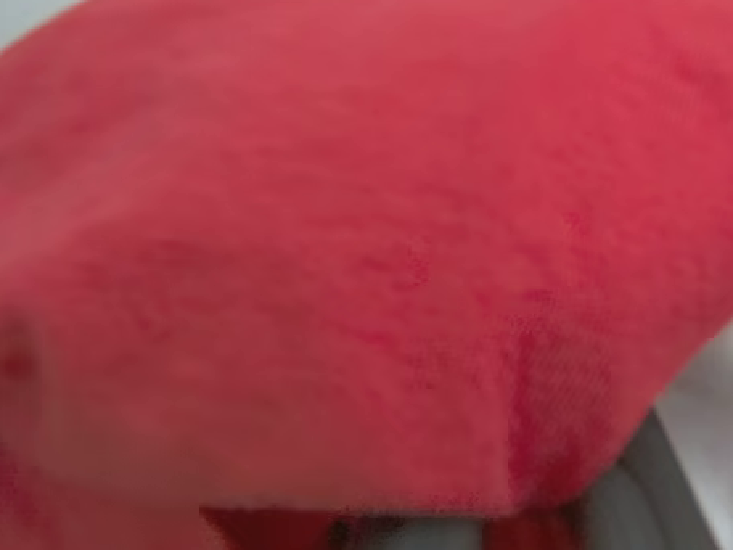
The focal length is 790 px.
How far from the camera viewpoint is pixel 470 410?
0.069 m

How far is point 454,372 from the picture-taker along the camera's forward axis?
7.0cm

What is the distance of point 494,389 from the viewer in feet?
0.228

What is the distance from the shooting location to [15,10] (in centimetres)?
55.6
